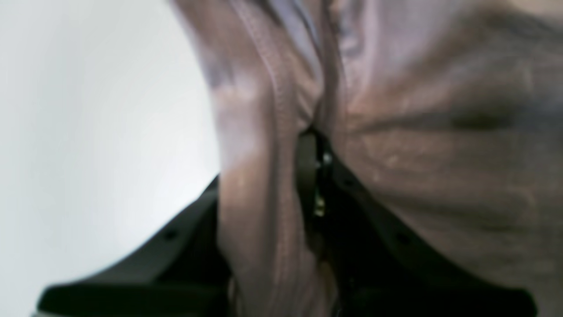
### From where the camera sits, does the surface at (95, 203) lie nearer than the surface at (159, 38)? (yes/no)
no

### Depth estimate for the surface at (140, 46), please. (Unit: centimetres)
12.9 centimeters

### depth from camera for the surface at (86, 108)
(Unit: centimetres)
13.9 centimeters

